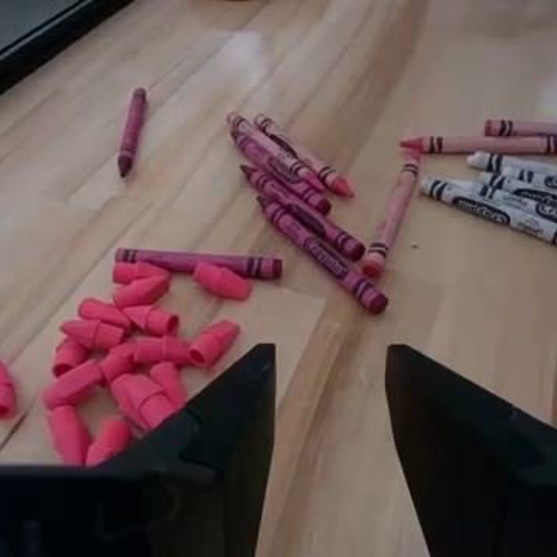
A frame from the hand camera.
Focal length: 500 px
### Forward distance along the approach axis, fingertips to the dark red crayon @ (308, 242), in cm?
Around 12.9 cm forward.

